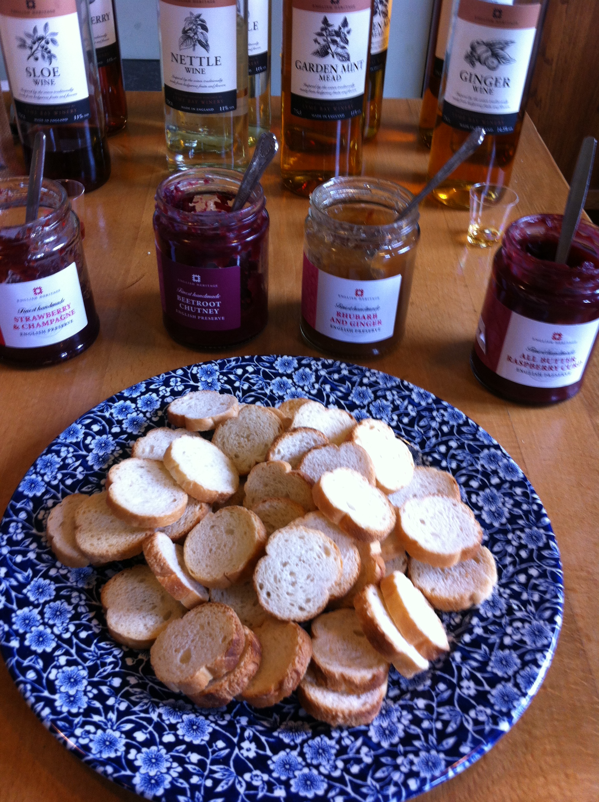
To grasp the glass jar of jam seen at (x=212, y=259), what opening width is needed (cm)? About 6.5 centimeters across.
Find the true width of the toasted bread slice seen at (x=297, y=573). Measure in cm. Roughly 4.6 centimeters.
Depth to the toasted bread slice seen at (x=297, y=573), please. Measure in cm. Somewhere near 48.8 centimeters.
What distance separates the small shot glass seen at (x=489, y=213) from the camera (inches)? Maybe 29.1 inches.
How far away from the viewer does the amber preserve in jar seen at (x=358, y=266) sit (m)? Looks like 0.583 meters.
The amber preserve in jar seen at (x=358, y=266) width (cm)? That'd be about 6.4 centimeters.
